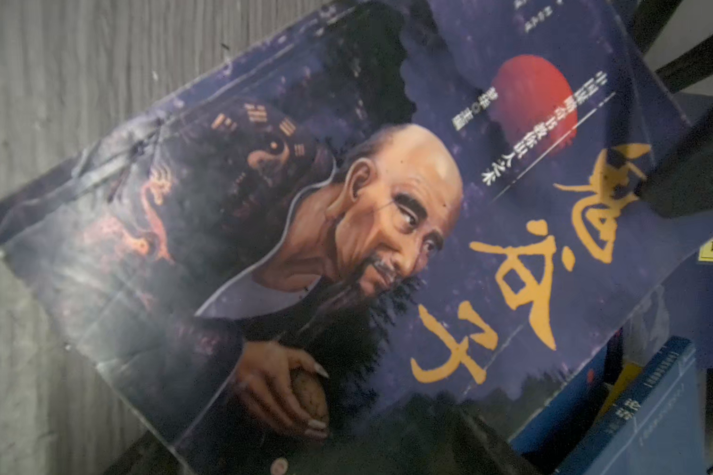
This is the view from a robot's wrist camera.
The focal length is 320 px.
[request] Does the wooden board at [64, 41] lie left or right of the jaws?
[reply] left
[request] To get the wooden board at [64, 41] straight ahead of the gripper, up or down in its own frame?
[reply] up
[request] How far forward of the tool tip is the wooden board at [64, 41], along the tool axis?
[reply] 0.038m
